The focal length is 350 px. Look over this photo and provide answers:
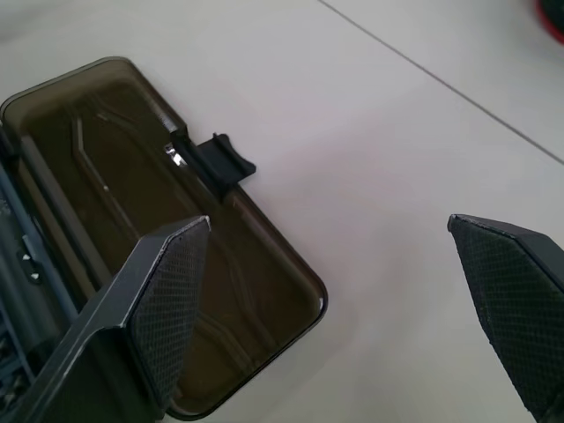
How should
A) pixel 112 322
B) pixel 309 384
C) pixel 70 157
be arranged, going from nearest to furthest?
1. pixel 112 322
2. pixel 309 384
3. pixel 70 157

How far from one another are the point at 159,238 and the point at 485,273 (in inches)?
3.06

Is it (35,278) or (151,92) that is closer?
(35,278)

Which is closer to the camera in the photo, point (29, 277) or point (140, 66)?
point (29, 277)

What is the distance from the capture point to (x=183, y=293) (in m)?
0.080

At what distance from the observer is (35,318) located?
13.9cm

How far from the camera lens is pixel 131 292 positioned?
2.43 inches

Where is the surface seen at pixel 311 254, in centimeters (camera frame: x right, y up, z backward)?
(1.7, -2.1, -17.4)

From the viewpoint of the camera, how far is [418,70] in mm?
259

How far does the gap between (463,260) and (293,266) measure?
85 mm

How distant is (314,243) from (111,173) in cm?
11.8

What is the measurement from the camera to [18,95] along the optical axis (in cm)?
21.2

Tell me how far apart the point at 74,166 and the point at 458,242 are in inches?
7.58

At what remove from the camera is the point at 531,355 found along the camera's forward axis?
0.068m

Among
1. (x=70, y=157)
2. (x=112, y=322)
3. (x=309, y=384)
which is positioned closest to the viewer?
(x=112, y=322)

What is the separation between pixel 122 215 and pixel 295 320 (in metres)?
0.103

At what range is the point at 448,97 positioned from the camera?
24.5cm

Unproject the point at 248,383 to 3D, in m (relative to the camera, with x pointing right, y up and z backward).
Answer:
(-0.012, -0.069, -0.137)

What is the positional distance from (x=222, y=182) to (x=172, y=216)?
32mm

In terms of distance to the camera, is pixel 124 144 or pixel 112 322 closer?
pixel 112 322

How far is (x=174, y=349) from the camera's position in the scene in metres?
0.073

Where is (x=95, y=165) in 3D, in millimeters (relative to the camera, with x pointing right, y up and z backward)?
(-102, 26, -194)

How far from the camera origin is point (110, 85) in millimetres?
224
